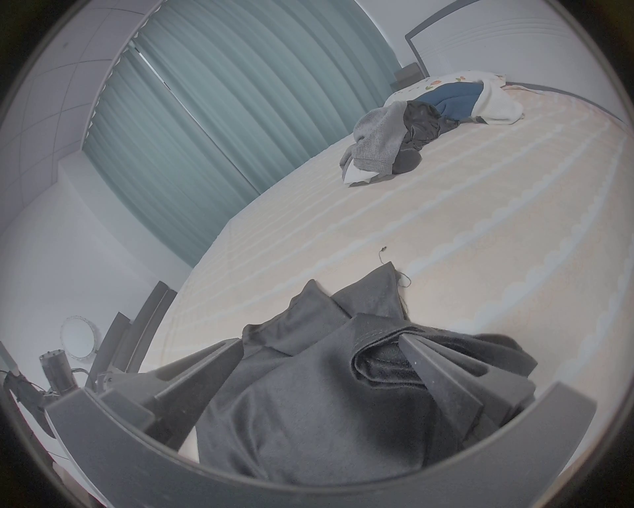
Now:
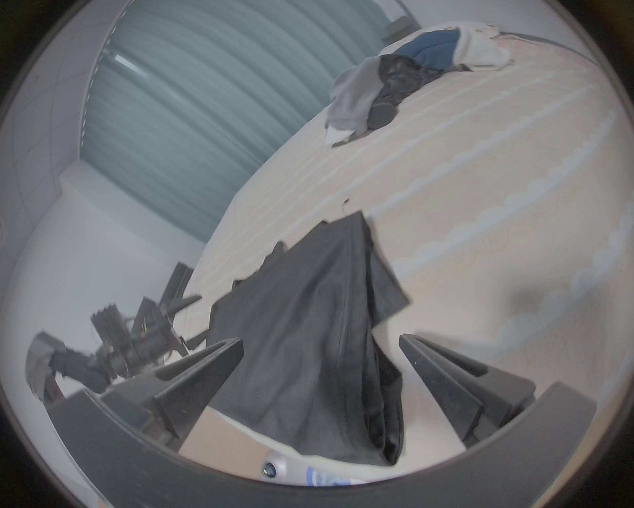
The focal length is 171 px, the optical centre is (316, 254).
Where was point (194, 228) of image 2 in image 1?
[182, 247]
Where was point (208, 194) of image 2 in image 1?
[201, 216]
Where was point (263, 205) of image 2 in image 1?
[266, 237]
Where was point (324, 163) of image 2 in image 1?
[343, 202]
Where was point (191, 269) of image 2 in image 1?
[173, 292]
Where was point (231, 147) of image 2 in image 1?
[232, 171]
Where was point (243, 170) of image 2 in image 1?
[240, 197]
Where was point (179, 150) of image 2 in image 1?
[179, 166]
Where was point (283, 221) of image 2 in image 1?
[298, 260]
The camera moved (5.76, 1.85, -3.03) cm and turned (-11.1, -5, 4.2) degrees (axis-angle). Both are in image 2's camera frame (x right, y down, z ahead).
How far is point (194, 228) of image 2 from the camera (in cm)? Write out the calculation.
In image 1: (182, 247)
Lens distortion: too large to triangulate
Depth ≈ 209.0 cm
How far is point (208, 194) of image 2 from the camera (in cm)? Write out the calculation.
In image 1: (201, 216)
Lens distortion: too large to triangulate
Depth ≈ 170.8 cm
